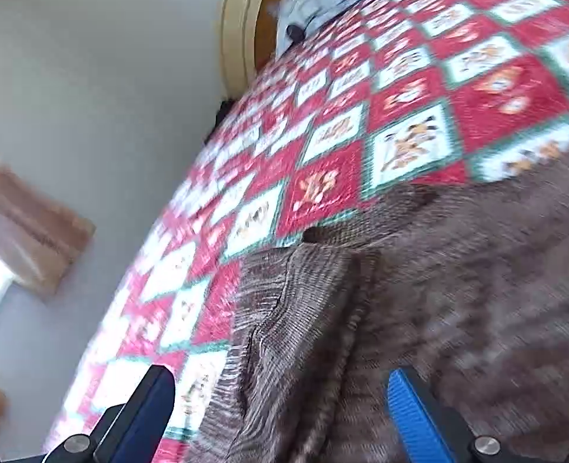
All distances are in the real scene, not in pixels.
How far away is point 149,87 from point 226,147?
132.9cm

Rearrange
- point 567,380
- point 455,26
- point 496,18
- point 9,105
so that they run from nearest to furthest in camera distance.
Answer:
point 567,380
point 496,18
point 455,26
point 9,105

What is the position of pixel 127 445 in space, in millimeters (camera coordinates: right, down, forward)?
(-38, 50, 69)

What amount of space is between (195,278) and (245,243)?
0.10m

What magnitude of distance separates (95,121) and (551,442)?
2.03 m

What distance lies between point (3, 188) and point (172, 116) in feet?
3.45

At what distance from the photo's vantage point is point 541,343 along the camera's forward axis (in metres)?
0.10

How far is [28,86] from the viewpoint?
1442mm

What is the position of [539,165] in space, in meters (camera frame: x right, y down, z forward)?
(0.140, -0.041, 0.162)

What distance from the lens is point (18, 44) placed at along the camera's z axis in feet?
4.75

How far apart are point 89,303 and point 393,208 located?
1477 mm

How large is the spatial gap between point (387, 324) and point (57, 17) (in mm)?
2428

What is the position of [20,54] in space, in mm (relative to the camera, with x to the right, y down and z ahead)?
(-1449, -1049, 1443)

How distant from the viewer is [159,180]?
1809mm

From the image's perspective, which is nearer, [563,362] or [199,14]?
[563,362]

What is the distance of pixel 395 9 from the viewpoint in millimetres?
685

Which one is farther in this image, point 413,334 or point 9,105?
point 9,105

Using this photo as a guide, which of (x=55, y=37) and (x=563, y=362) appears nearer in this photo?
(x=563, y=362)

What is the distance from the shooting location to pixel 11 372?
1.03m

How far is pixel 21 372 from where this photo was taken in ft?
3.49

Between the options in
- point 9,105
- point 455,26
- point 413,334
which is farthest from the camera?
point 9,105

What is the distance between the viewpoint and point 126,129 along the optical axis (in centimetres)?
177.9

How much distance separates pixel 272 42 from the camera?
1522mm
